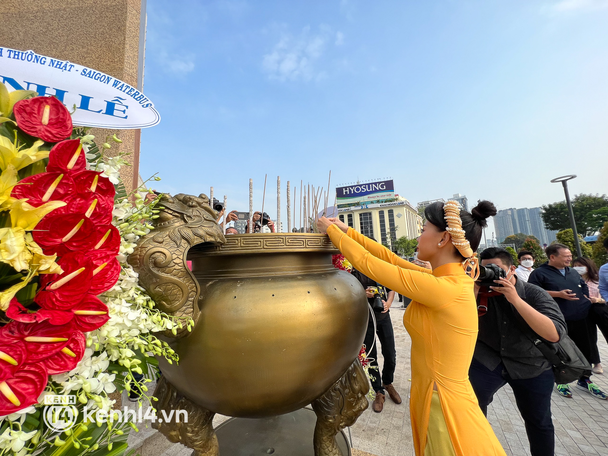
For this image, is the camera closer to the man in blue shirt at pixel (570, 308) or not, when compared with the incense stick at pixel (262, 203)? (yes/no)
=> no
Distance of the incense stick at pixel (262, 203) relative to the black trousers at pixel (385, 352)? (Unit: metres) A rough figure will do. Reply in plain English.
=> Straight-line distance, the black trousers at pixel (385, 352) to the incense stick at pixel (262, 203): 2.12m.
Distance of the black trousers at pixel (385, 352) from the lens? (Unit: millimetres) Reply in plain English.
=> From the lens, the black trousers at pixel (385, 352) is about 3197mm away.
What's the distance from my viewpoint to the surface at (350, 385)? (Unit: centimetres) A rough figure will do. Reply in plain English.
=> From the lens, the surface at (350, 385) is about 160cm away.
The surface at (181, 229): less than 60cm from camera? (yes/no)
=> no
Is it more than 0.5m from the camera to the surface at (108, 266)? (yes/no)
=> yes
